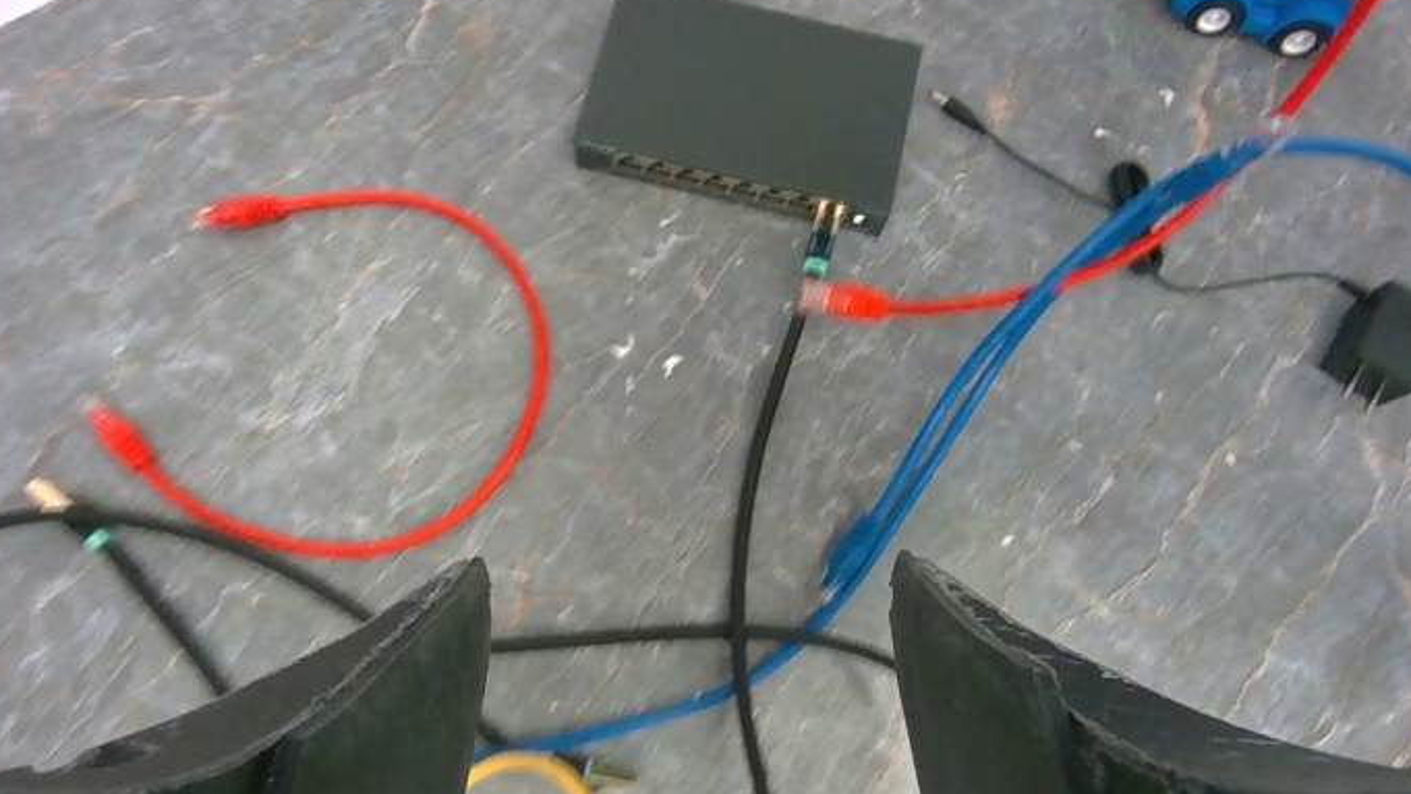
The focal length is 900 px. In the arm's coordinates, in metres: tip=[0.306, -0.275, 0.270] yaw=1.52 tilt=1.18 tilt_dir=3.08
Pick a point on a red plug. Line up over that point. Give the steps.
Red plug: pixel (119, 436)
Spot straight below the gripper: (675, 683)
Gap right in the picture ≈ -0.251 m
Gap up in the picture ≈ 0.106 m
Picture right, in the arm's axes = (cos(yaw), sin(yaw)) = (cos(1.52), sin(1.52)) = (0.051, 0.999)
Picture up, in the arm's axes = (-sin(yaw), cos(yaw)) = (-0.999, 0.051)
Move = gap right × picture right + gap up × picture up = -0.251 × (0.051, 0.999) + 0.106 × (-0.999, 0.051) = (-0.119, -0.245) m
Goal = tip + move = (0.306, -0.275) + (-0.119, -0.245) = (0.187, -0.520) m
Distance to move = √((-0.119)² + (-0.245)²) = 0.272 m
Lined up already (within 0.02 m)? 0.272 ≥ 0.02, so no
